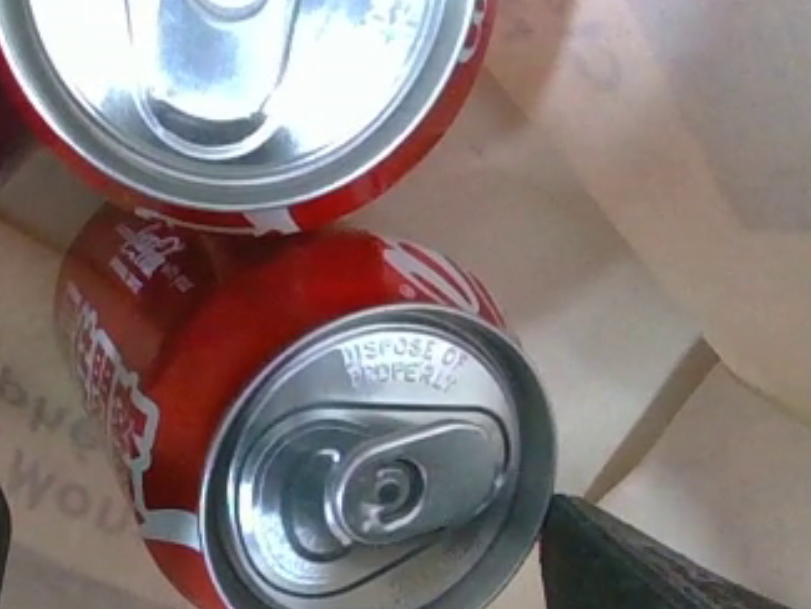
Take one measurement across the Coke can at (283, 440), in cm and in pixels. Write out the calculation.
Actual size: about 6.1 cm
Edge pixels: (106, 424), (551, 465)
Size in the image = sqrt((551 - 106)^2 + (465 - 424)^2) = 447 px
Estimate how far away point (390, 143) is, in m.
0.115
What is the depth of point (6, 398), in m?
0.196
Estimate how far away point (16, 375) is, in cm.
20.1
